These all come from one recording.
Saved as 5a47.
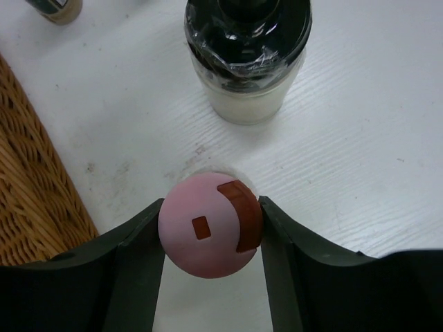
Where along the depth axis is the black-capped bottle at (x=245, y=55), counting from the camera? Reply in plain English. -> The black-capped bottle at (x=245, y=55) sits 115 millimeters from the camera.
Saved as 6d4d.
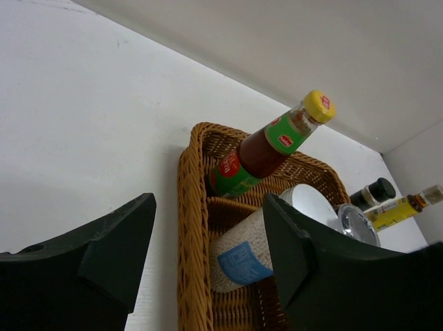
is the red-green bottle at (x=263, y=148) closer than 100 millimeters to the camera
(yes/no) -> no
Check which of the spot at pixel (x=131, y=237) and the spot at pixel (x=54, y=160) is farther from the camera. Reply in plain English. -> Out of the spot at pixel (x=131, y=237) and the spot at pixel (x=54, y=160), the one further from the camera is the spot at pixel (x=54, y=160).
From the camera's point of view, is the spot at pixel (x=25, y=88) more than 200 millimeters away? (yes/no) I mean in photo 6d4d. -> yes
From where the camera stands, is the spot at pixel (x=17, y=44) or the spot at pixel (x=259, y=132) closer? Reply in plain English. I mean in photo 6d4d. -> The spot at pixel (x=17, y=44) and the spot at pixel (x=259, y=132) differ in depth, and the closer of them is the spot at pixel (x=259, y=132).
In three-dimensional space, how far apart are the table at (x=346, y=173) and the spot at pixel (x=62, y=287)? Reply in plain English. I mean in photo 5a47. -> The actual distance between the table at (x=346, y=173) and the spot at pixel (x=62, y=287) is close to 212 millimeters.
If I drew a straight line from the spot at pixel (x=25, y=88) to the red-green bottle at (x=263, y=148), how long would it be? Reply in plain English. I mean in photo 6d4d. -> Going straight from the spot at pixel (x=25, y=88) to the red-green bottle at (x=263, y=148) covers 292 millimeters.
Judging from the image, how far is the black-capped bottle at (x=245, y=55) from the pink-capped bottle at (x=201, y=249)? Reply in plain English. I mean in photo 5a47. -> The actual distance between the black-capped bottle at (x=245, y=55) and the pink-capped bottle at (x=201, y=249) is close to 83 millimeters.
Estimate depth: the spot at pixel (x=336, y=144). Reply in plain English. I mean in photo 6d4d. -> In camera coordinates, the spot at pixel (x=336, y=144) has a depth of 705 millimeters.
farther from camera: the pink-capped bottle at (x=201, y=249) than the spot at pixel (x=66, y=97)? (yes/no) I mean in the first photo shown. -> no
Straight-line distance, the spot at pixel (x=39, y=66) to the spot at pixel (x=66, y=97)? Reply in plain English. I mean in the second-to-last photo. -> In the real scene, the spot at pixel (x=39, y=66) and the spot at pixel (x=66, y=97) are separated by 40 millimeters, point to point.
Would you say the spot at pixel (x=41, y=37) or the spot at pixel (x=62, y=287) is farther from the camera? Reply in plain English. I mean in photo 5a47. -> Out of the spot at pixel (x=41, y=37) and the spot at pixel (x=62, y=287), the one further from the camera is the spot at pixel (x=41, y=37).
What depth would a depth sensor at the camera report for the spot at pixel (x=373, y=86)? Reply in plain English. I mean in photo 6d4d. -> Measured from the camera, the spot at pixel (x=373, y=86) is 665 millimeters away.
